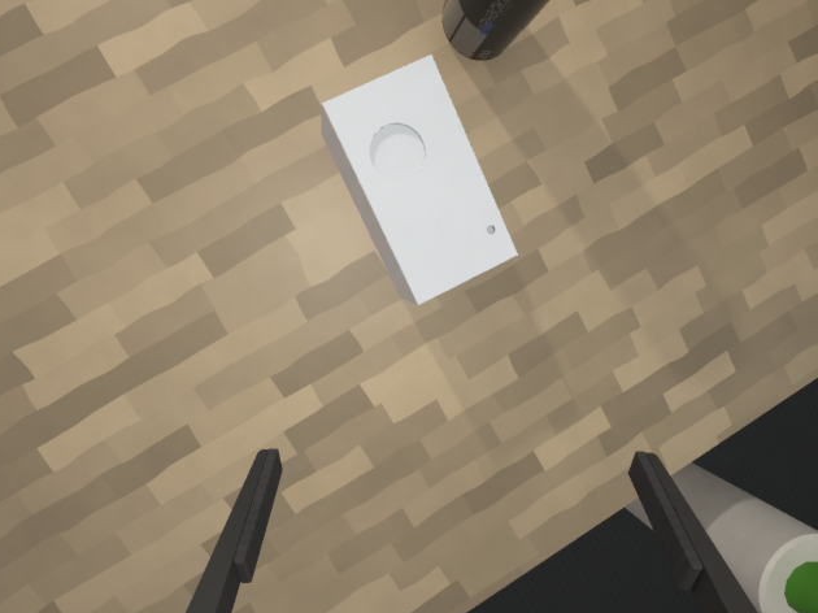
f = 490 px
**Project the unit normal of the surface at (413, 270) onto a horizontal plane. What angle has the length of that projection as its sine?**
0 degrees

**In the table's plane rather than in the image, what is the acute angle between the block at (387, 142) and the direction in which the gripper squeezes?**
64 degrees

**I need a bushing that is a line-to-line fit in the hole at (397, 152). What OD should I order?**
0.03 metres

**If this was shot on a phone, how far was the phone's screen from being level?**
12 degrees

